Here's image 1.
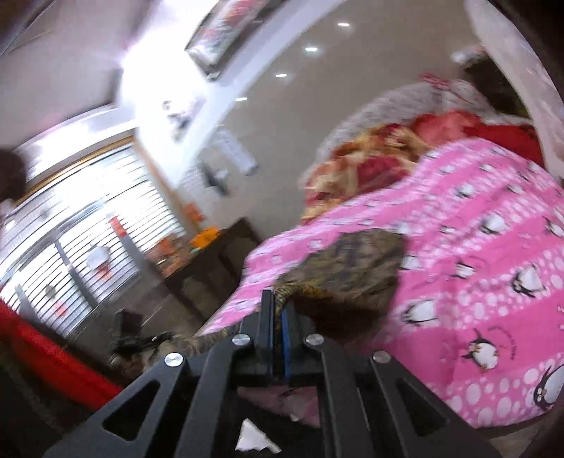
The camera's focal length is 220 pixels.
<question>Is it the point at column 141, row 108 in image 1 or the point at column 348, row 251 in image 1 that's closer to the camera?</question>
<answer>the point at column 348, row 251 in image 1</answer>
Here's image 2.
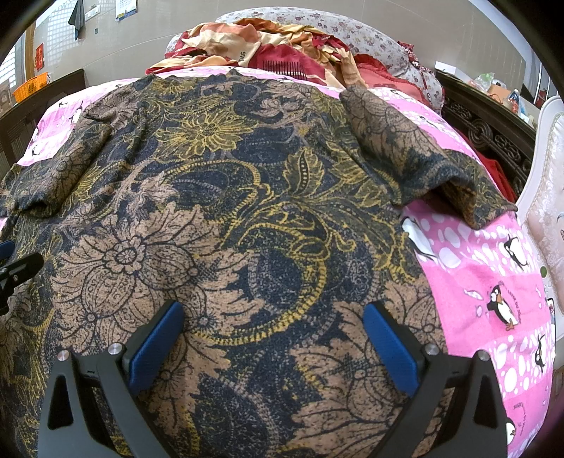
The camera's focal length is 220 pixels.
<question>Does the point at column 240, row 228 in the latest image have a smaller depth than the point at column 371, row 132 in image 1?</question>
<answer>yes</answer>
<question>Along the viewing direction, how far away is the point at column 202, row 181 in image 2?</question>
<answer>0.15 meters</answer>
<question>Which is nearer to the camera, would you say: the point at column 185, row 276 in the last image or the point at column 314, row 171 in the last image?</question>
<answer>the point at column 185, row 276 in the last image</answer>
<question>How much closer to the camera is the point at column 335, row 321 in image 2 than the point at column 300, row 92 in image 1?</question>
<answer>1.18 meters</answer>
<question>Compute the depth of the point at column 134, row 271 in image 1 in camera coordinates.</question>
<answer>2.06 meters</answer>
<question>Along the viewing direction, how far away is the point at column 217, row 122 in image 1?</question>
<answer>1.77 meters</answer>
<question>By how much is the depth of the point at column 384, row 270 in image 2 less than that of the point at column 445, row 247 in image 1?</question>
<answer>0.18 meters</answer>
